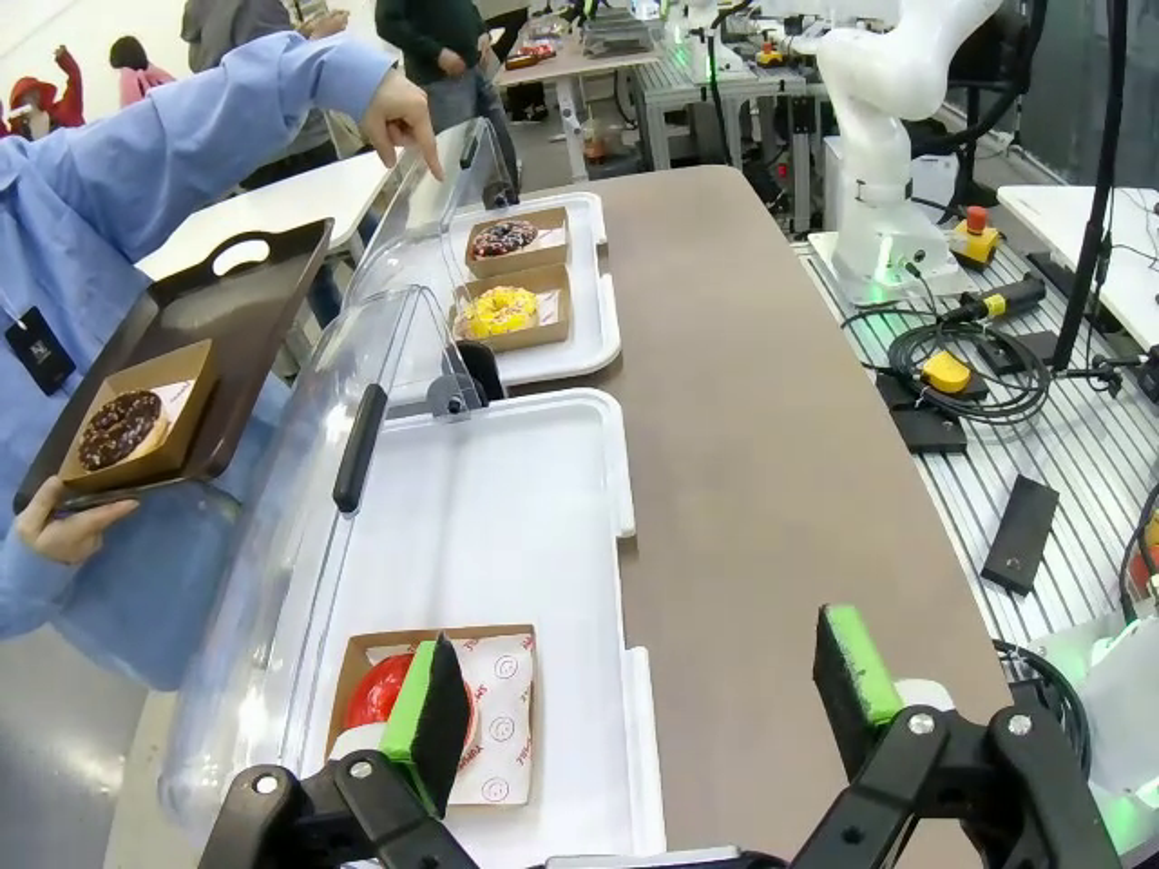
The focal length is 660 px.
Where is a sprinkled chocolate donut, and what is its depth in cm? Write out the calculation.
Position in the image: (500, 239)
Edge pixels: (473, 245), (534, 230)
Span in pixels = √((534 - 473)² + (245 - 230)²) = 63 px
Real span ≈ 8.7 cm
Distance = focal length × real span / span in pixels = 660 × 8.7 / 63 = 91.1 cm
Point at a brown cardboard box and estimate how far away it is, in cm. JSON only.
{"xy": [553, 218], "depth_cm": 93.3}
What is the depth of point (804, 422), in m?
0.580
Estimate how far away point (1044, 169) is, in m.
2.845
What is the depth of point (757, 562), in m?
0.483
